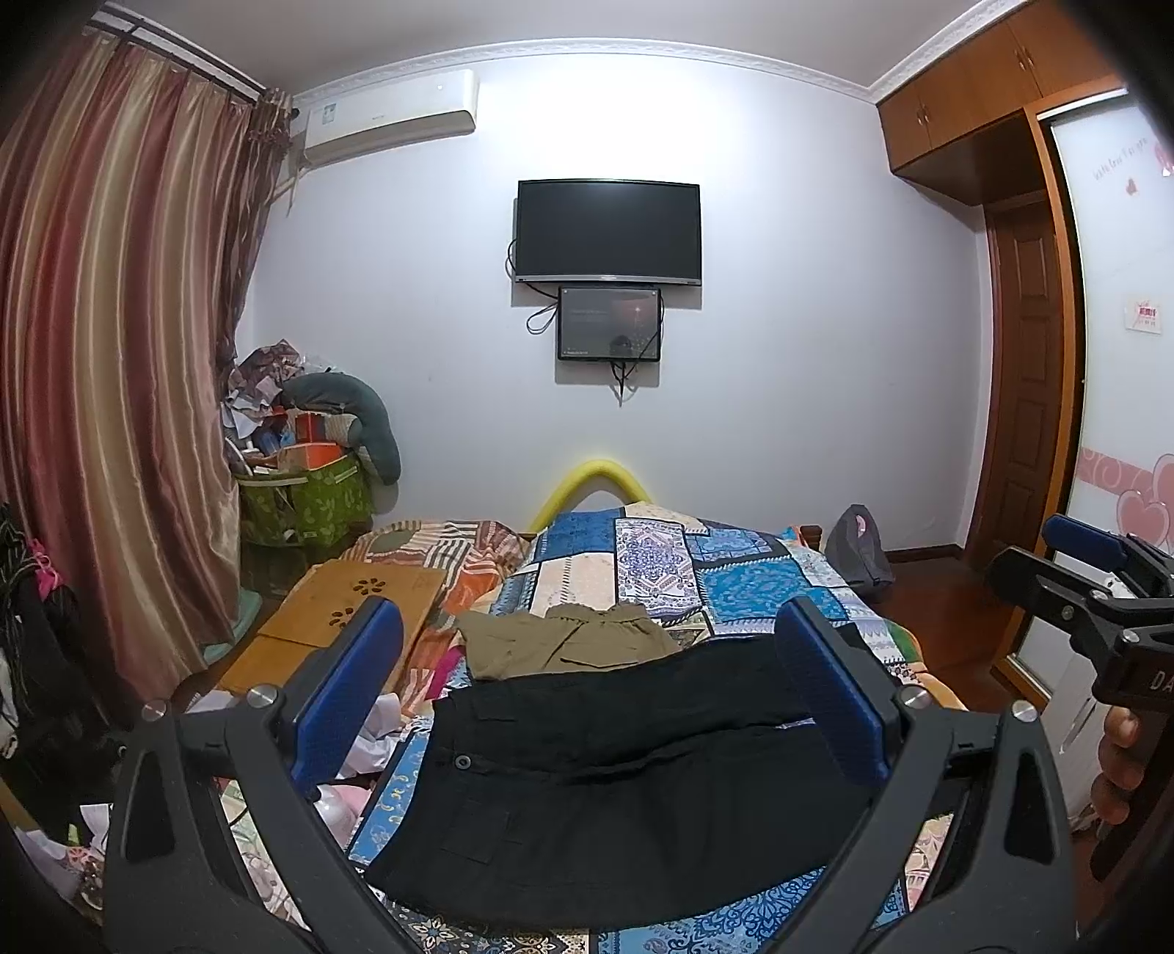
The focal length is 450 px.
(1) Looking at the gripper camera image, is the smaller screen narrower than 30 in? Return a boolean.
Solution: true
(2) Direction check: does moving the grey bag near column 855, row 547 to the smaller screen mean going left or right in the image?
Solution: left
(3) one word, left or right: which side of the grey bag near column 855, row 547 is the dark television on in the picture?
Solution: left
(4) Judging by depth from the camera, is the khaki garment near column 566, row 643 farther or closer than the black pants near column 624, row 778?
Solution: farther
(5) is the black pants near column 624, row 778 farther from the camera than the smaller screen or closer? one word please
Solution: closer
